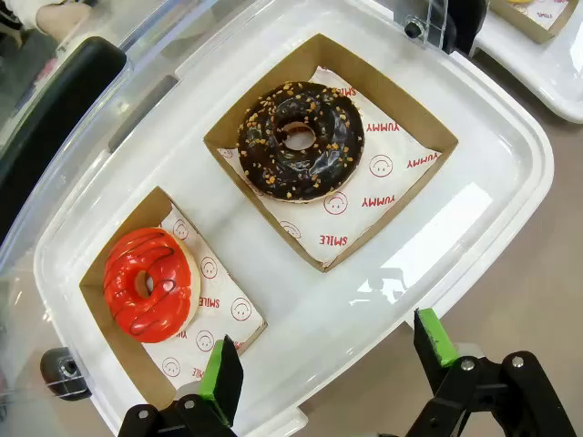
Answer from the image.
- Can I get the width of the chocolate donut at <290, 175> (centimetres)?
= 9.0
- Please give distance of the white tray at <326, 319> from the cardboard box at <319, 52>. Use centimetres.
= 20.9
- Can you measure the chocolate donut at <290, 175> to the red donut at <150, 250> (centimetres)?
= 12.3
